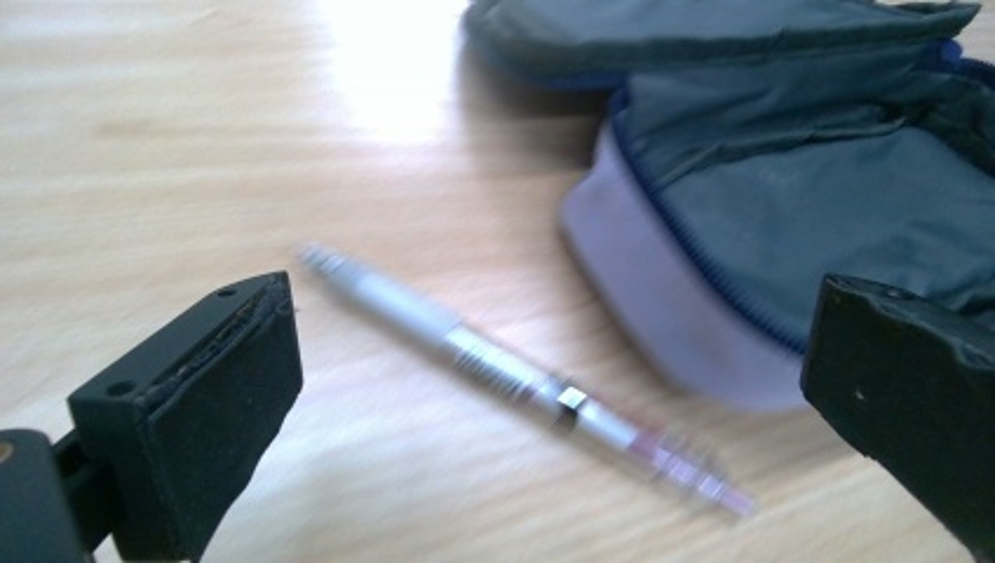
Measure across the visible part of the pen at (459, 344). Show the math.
Actual span ≈ 15.3 cm
Edge pixels: (300, 253), (750, 510)
Span in the image = √((750 - 300)² + (510 - 253)²) = 518 px
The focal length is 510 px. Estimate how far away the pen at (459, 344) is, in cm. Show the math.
Depth = focal length × actual span / span in the image = 510 × 15.3 / 518 = 15.1 cm
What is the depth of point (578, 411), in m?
0.14
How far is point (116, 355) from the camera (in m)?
0.13
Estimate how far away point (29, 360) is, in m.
0.13
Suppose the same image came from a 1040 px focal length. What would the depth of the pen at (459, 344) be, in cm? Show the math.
Depth = focal length × actual span / span in the image = 1040 × 15.3 / 518 = 30.7 cm
